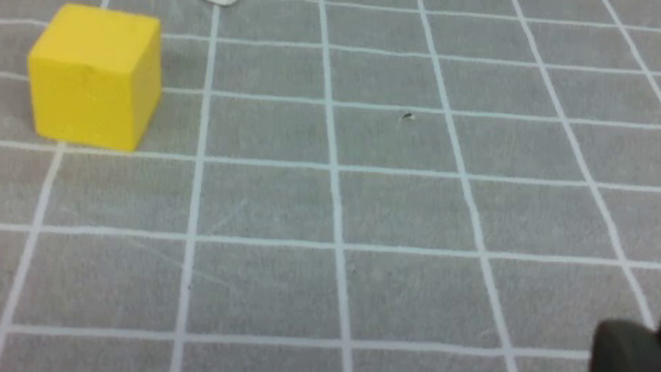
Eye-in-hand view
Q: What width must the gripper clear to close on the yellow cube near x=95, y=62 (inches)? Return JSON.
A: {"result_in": 2.0}
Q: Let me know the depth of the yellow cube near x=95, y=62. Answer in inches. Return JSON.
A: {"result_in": 11.4}
